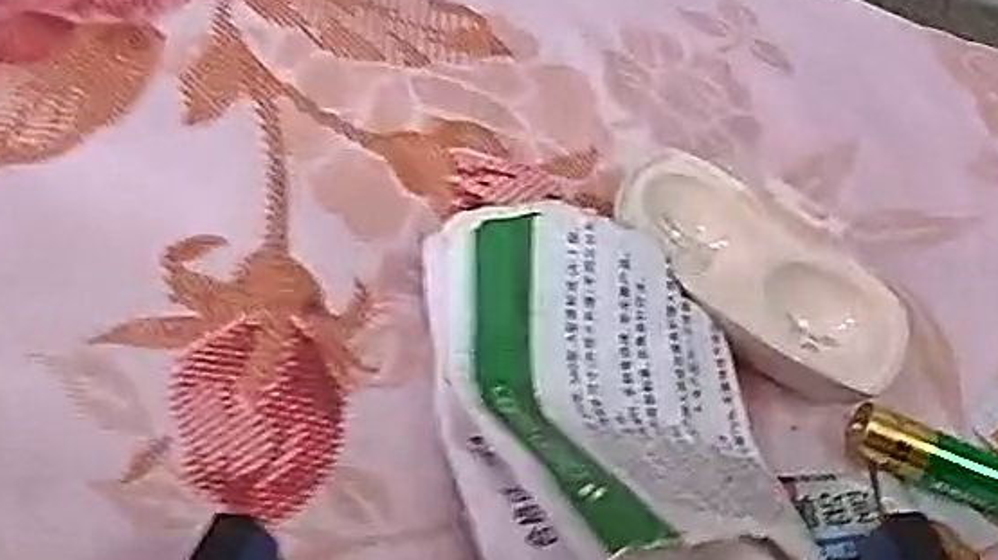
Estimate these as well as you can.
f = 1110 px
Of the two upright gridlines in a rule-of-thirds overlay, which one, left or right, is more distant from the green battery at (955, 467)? left
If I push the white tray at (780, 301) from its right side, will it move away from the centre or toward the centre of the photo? toward the centre
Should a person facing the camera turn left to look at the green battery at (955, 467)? yes
